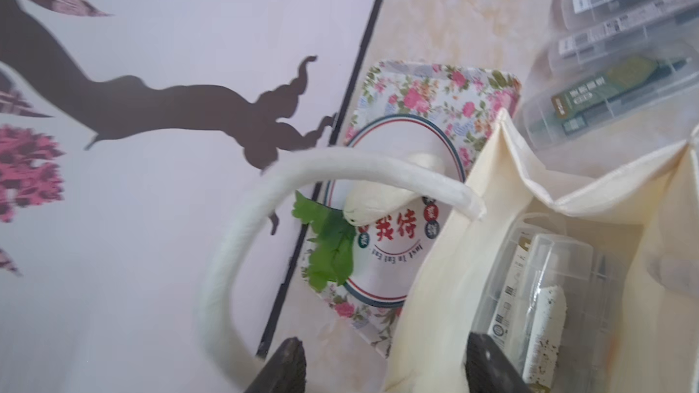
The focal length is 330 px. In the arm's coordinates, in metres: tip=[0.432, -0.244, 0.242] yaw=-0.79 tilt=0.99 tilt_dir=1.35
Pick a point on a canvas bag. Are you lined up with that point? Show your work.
Canvas bag: pixel (665, 332)
Where the gripper would land if lowered straight down: (545, 317)
Gap right in the picture ≈ 0.064 m
Gap up in the picture ≈ 0.000 m
Picture right, in the arm's axes = (cos(yaw), sin(yaw)) = (cos(-0.79), sin(-0.79)) = (0.704, -0.710)
Picture up, in the arm's axes = (-sin(yaw), cos(yaw)) = (0.710, 0.704)
Move = gap right · picture right + gap up · picture up = 0.064 · (0.704, -0.710) + 0.000 · (0.710, 0.704) = (0.045, -0.045) m
Goal = tip + move = (0.432, -0.244) + (0.045, -0.045) = (0.477, -0.289) m
Distance to move = √(0.045² + (-0.045)²) = 0.064 m
Lined up (within 0.02 m)? 0.064 ≥ 0.02, so no
